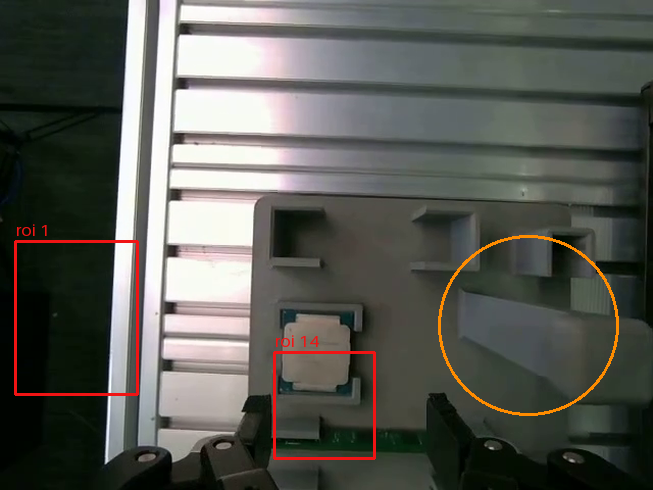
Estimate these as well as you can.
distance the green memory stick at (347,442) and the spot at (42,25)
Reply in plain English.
roughly 148.0 centimetres
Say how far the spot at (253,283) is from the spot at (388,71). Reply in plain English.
Best guess: 17.8 centimetres.
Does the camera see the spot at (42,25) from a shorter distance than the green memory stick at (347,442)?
No.
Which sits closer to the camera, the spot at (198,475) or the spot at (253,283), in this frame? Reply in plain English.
The spot at (198,475) is closer to the camera.
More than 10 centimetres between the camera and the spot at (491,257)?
Yes.
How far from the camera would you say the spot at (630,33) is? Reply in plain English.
28.6 centimetres from the camera.
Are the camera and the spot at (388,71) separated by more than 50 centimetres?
No.
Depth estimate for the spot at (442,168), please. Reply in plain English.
It's roughly 28.5 centimetres from the lens.
